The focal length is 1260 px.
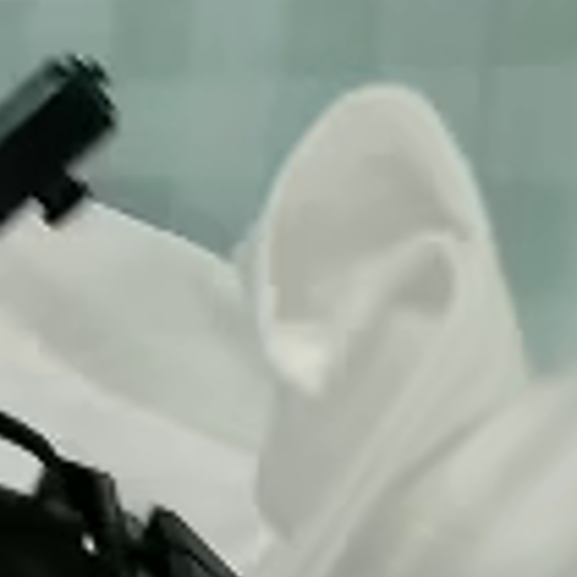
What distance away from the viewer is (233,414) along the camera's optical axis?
47.6cm

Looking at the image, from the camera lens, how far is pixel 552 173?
447 millimetres

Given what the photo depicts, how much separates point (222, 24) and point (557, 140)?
0.470 ft

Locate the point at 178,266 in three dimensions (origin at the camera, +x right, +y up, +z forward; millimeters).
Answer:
(-43, 9, 496)

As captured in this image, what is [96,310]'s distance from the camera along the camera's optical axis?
1.665 ft

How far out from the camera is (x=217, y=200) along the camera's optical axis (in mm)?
497

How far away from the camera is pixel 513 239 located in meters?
0.45

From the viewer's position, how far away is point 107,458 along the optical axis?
19.40 inches

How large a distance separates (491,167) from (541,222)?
27 millimetres

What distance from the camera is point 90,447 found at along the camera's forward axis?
0.50 meters

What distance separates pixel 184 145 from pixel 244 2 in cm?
5.8

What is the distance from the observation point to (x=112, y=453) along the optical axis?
0.49m

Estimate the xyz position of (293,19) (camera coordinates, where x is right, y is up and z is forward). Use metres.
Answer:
(0.001, 0.100, 0.500)

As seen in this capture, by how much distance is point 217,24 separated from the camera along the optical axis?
1.685ft

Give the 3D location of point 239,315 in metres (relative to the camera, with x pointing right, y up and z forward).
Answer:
(-0.019, -0.010, 0.481)
